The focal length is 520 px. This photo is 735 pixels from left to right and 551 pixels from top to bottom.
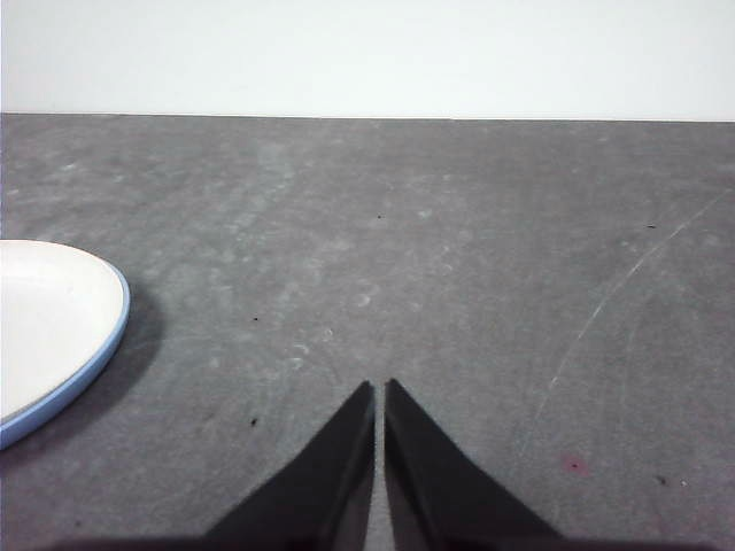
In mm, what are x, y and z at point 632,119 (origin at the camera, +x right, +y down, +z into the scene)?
(328, -198, 668)

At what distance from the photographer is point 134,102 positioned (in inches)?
29.53

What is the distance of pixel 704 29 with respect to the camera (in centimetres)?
60.1

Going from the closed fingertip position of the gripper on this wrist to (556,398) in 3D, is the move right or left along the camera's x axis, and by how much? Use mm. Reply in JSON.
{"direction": "right", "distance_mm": 95}

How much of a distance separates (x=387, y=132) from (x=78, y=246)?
380 millimetres

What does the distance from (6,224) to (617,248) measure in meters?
0.531

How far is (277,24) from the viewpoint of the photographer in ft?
2.171

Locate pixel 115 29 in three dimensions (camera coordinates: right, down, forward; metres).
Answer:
(-0.349, -0.327, 0.694)

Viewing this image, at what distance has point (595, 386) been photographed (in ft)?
0.934

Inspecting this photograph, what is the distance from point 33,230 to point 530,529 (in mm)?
518

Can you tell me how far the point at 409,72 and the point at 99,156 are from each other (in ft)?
1.297

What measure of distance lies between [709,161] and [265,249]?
1.533ft

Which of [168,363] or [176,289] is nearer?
[168,363]

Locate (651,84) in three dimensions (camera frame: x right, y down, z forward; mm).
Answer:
(339, -234, 641)

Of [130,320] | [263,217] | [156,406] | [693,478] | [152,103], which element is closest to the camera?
[693,478]

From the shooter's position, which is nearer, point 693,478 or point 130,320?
point 693,478

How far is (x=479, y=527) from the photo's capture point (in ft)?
0.223

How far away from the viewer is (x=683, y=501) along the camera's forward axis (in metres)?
0.226

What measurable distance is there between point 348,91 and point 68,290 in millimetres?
460

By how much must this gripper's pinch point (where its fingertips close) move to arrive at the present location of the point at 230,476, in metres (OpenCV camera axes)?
(-0.069, 0.065, 0.119)

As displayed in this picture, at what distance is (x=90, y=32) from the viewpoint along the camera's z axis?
70.1 centimetres

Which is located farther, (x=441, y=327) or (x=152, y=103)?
(x=152, y=103)

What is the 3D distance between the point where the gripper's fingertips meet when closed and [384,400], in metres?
0.162

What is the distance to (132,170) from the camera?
579 millimetres

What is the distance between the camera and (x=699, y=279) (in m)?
0.366

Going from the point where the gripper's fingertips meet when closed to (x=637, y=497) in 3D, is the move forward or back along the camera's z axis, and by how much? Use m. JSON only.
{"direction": "forward", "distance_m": 0.105}

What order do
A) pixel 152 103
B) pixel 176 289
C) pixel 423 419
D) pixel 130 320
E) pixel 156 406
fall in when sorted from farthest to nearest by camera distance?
pixel 152 103 > pixel 176 289 > pixel 130 320 > pixel 156 406 > pixel 423 419
